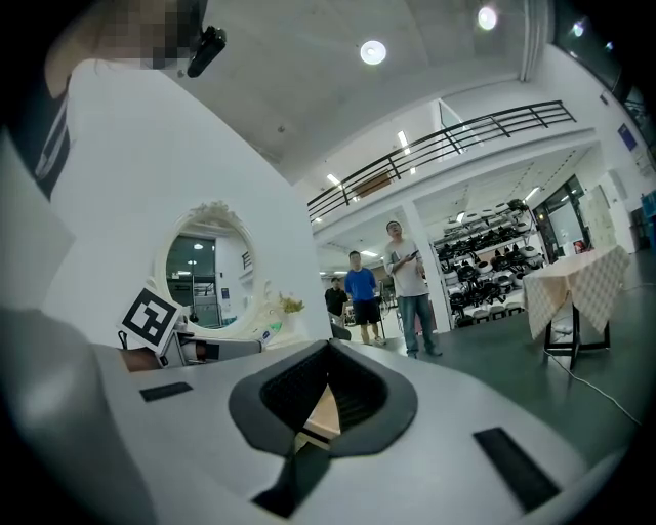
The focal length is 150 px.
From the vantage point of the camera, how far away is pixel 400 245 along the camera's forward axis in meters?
1.82

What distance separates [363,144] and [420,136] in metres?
1.71

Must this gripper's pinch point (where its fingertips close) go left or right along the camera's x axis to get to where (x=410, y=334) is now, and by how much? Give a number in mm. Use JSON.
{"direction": "right", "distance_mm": 981}

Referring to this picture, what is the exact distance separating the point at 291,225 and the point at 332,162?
13.307 feet

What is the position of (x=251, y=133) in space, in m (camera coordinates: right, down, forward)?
(-1.934, -3.278, 3.019)

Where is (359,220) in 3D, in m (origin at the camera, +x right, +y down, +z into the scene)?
(0.627, -0.854, 3.038)

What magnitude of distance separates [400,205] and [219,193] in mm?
2699

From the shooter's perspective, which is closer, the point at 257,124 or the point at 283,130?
the point at 257,124

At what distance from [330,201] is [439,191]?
2400mm

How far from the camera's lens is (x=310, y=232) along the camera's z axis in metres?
1.46

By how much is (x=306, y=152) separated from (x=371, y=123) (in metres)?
1.92

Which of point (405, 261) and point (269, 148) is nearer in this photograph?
point (405, 261)

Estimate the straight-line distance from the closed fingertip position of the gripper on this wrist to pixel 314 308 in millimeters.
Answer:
1109

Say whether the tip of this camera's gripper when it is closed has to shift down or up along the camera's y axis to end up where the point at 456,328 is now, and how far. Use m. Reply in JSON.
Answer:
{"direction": "down", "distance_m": 0.993}

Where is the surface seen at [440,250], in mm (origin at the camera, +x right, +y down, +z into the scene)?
(1834, -207, 2220)

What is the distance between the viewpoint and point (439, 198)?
251.1 cm

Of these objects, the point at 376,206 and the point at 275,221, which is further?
the point at 376,206

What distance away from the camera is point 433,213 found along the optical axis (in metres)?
3.24

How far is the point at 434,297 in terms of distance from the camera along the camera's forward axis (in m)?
2.12

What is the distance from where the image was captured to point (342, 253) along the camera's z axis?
4.49 metres

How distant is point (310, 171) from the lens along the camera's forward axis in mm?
4441

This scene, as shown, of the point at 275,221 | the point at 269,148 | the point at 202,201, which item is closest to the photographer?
the point at 202,201

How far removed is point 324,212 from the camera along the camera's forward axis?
368.9 centimetres

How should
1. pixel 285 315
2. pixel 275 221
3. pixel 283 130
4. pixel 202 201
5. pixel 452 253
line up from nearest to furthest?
pixel 202 201
pixel 285 315
pixel 275 221
pixel 452 253
pixel 283 130

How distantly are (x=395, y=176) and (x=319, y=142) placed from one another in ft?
8.04

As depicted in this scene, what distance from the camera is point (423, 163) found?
2.38 meters

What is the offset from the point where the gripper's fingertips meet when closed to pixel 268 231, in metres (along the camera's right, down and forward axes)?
(-0.393, -0.267, 0.878)
